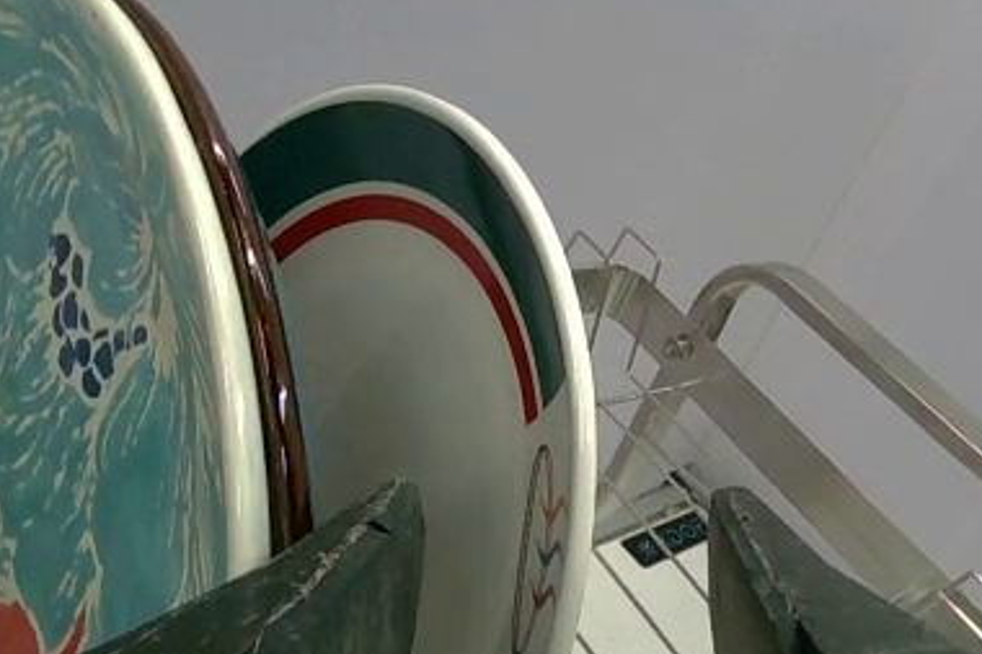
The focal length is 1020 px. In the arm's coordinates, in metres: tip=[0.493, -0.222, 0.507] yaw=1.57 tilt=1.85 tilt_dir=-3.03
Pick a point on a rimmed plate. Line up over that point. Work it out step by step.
Rimmed plate: pixel (422, 267)
Where the gripper would land: (558, 506)
Gap right in the picture ≈ -0.029 m
Gap up in the picture ≈ 0.038 m
Picture right, in the arm's axes = (cos(yaw), sin(yaw)) = (cos(1.57), sin(1.57)) = (0.001, 1.000)
Picture up, in the arm's axes = (-sin(yaw), cos(yaw)) = (-1.000, 0.001)
Move = gap right × picture right + gap up × picture up = -0.029 × (0.001, 1.000) + 0.038 × (-1.000, 0.001) = (-0.038, -0.029) m
Target = tip + move = (0.493, -0.222) + (-0.038, -0.029) = (0.455, -0.251) m
Length of the move = √((-0.038)² + (-0.029)²) = 0.048 m
Lined up before moving (within 0.02 m)? 0.048 ≥ 0.02, so no
